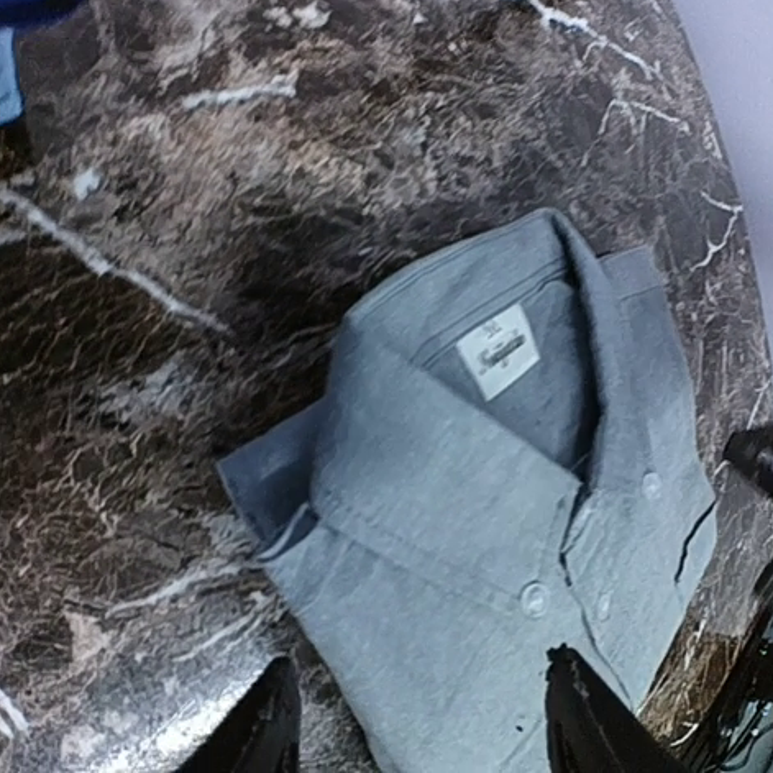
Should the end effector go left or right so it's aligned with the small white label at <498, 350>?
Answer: Right
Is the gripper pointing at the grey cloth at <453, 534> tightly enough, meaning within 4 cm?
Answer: Yes
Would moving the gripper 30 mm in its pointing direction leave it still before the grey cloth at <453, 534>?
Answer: Yes
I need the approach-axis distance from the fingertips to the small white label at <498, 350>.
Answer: 118 mm
